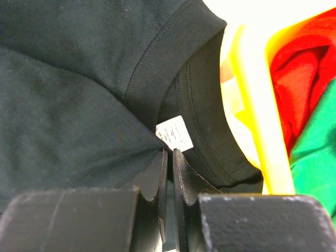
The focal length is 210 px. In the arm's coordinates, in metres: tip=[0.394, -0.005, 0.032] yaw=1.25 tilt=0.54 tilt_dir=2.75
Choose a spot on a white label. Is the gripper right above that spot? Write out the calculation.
White label: pixel (176, 134)
Where the gripper would land: (170, 150)
Offset right in the picture ~ 0.005 m
Offset up in the picture ~ 0.011 m
Picture right, in the arm's axes = (cos(yaw), sin(yaw)) = (cos(1.25), sin(1.25)) = (0.315, 0.949)
Picture up, in the arm's axes = (-sin(yaw), cos(yaw)) = (-0.949, 0.315)
Move = offset right * picture right + offset up * picture up = 0.005 * (0.315, 0.949) + 0.011 * (-0.949, 0.315) = (-0.009, 0.008) m
New position = tip + move = (0.394, -0.005) + (-0.009, 0.008) = (0.385, 0.003) m
Length of the move = sqrt((-0.009)**2 + 0.008**2) = 0.012 m
Lined up (within 0.02 m)? 0.012 < 0.02, so yes
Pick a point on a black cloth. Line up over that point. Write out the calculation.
Black cloth: pixel (79, 79)
Where the gripper would land: (170, 150)
Offset right in the picture ~ -0.061 m
Offset up in the picture ~ 0.053 m
Picture right, in the arm's axes = (cos(yaw), sin(yaw)) = (cos(1.25), sin(1.25)) = (0.315, 0.949)
Picture up, in the arm's axes = (-sin(yaw), cos(yaw)) = (-0.949, 0.315)
Move = offset right * picture right + offset up * picture up = -0.061 * (0.315, 0.949) + 0.053 * (-0.949, 0.315) = (-0.070, -0.041) m
New position = tip + move = (0.394, -0.005) + (-0.070, -0.041) = (0.324, -0.046) m
Length of the move = sqrt((-0.070)**2 + (-0.041)**2) = 0.081 m
Lined up before the move (within 0.02 m)? 0.081 >= 0.02, so no
